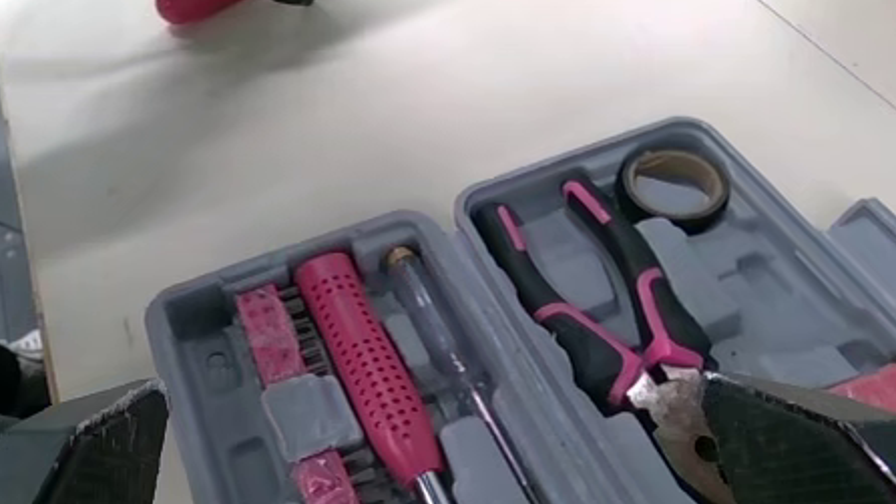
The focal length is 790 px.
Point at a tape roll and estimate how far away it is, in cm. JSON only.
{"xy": [672, 167], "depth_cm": 33.0}
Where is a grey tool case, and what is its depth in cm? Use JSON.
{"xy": [796, 304], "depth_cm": 28.6}
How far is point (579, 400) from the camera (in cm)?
26.4
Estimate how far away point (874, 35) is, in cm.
38.5
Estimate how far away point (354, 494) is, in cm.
25.5
